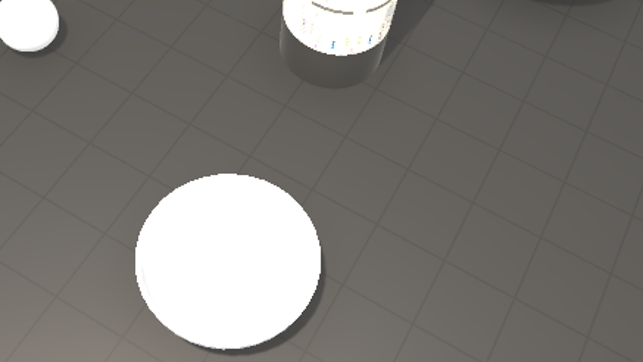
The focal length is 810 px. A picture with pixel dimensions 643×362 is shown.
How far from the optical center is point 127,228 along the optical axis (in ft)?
1.66

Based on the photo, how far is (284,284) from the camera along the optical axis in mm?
493

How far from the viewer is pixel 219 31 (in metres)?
0.59

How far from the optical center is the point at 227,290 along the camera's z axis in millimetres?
491

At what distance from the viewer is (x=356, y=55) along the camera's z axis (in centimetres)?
54.4

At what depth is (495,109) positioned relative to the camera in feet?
1.91

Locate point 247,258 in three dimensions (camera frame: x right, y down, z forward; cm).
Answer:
(-4.6, 4.8, 50.2)

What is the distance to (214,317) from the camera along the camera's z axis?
0.48 m

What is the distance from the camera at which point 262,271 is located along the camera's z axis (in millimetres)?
499

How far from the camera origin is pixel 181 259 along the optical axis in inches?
19.53

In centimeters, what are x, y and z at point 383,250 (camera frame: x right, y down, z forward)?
(3.9, 4.4, 51.9)

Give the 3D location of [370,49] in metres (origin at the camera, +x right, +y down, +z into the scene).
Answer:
(0.033, -0.089, 0.546)
